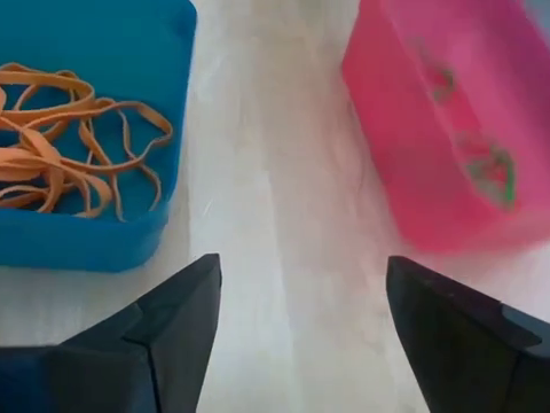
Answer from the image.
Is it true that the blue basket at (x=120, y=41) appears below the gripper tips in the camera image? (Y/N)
N.
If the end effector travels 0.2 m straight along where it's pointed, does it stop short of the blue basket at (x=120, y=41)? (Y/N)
N.
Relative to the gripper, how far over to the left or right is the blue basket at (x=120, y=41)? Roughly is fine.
9 cm to the left.
